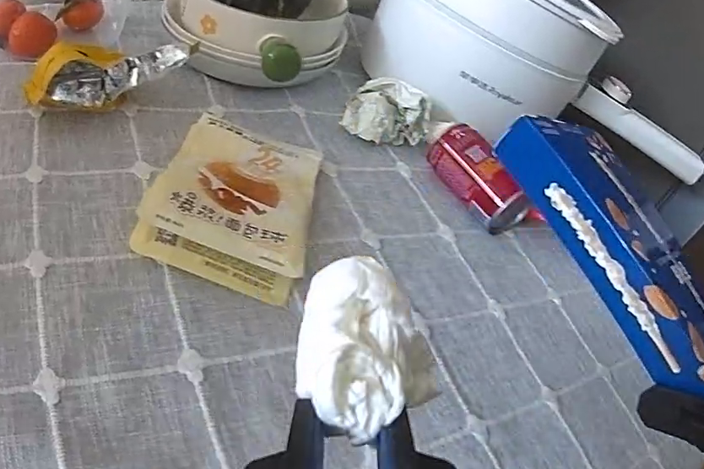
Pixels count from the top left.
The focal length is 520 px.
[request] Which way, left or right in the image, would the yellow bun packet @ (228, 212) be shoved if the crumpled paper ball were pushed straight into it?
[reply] left
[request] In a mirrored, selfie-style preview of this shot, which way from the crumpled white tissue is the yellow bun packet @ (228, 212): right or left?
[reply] right
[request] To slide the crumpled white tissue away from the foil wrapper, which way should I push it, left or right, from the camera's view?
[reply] right
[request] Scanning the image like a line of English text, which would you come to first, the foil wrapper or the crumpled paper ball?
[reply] the foil wrapper
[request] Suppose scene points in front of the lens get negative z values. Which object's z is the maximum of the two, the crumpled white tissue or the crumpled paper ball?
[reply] the crumpled white tissue
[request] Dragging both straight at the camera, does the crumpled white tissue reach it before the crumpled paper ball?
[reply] yes
